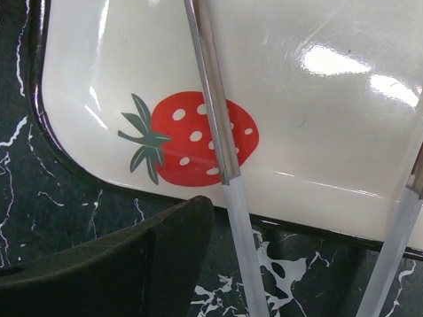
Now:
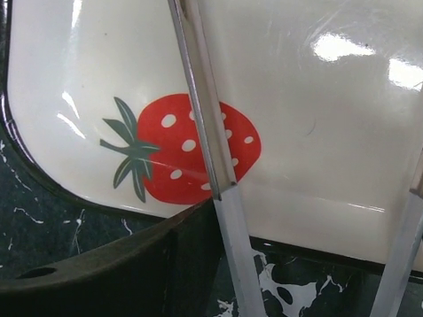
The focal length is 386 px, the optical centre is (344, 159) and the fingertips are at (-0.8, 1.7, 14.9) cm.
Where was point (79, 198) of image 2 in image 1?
[100, 180]
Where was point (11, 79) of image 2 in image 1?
[45, 76]
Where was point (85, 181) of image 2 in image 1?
[105, 166]
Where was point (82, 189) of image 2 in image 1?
[102, 173]
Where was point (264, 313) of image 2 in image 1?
[262, 288]
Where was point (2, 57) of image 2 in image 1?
[38, 57]
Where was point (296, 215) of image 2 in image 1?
[290, 196]
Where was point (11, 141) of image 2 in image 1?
[42, 130]
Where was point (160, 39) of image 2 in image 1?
[173, 45]
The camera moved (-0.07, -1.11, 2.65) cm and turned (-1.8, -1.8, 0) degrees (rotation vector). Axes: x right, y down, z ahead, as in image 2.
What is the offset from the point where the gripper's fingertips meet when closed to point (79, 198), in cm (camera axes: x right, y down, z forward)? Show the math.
In image 1: (100, 180)
Lens distortion: small
Corrected for the turn = (100, 180) rotated by (1.8, 1.8, 0) degrees = (117, 168)
Parallax in x = 117 - 79 = 38 px
Pixels from centre = 117 - 344 = -227 px
Depth = (focal length × move right - pixels from centre × move ahead) / parallax = (386 × (-0.07) - (-227) × 2.65) / 38 = (-27.02 - (-601.55)) / 38 = 574.53 / 38 = 15.1 cm
Right of the camera = (x - centre x) × depth / focal length = (79 - 344) × 15.1 / 386 = -10.4 cm
Down from the camera = (y - centre y) × depth / focal length = (198 - 159) × 15.1 / 386 = 1.5 cm
From the fingertips = (right, down, depth) - fingertips = (-10.4, 1.5, 15.1) - (-0.8, 1.7, 14.9) = (-9.6, -0.2, 0.2) cm
Between the fingers? no
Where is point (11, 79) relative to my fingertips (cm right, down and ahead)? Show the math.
In image 1: (45, 76)
Lens distortion: small
Corrected for the turn = (45, 76) rotated by (1.8, 1.8, 0) degrees = (62, 65)
Parallax in x = 62 - 11 = 51 px
Pixels from centre = 62 - 344 = -282 px
Depth = (focal length × move right - pixels from centre × move ahead) / parallax = (386 × (-0.07) - (-282) × 2.65) / 51 = (-27.02 - (-747.3)) / 51 = 720.28 / 51 = 14.1 cm
Right of the camera ≈ -12.3 cm
Down from the camera ≈ -3.0 cm
From the fingertips = (right, down, depth) - fingertips = (-12.3, -3.0, 14.1) - (-0.8, 1.7, 14.9) = (-11.5, -4.7, -0.8) cm
Between the fingers? no
